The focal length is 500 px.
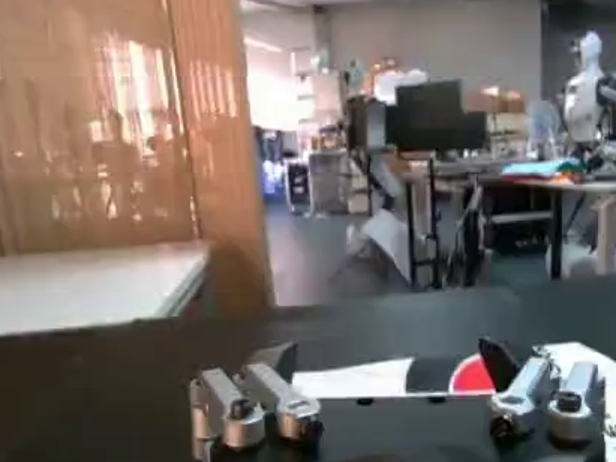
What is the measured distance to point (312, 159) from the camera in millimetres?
6437

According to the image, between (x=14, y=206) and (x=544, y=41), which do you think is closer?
(x=14, y=206)

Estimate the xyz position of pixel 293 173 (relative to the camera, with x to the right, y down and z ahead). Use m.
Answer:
(-0.173, -0.766, 6.658)

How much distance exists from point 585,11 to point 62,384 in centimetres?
721.0

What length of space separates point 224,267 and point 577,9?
6.605 meters

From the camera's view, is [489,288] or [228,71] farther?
[228,71]

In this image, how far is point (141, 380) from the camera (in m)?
0.529

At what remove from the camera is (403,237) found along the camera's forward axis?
146.68 inches

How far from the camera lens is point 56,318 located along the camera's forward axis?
2.497 ft

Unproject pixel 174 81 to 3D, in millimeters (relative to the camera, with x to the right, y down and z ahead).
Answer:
(-329, -375, 1292)

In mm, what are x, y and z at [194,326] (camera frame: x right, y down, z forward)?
(-145, 124, 664)

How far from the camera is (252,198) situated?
3.688 ft

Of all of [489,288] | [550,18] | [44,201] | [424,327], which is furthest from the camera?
[550,18]

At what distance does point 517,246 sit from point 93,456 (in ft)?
13.730

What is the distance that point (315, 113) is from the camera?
21.037ft

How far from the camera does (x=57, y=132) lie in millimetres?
1347

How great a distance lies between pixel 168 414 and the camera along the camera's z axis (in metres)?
0.455

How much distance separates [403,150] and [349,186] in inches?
139.13

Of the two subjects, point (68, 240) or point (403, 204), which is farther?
point (403, 204)

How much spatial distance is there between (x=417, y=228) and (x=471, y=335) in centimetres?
336.6

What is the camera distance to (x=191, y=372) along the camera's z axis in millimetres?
533

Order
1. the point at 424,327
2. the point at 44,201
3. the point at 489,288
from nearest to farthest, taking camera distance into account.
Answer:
1. the point at 424,327
2. the point at 489,288
3. the point at 44,201

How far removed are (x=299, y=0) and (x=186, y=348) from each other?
6.187 metres
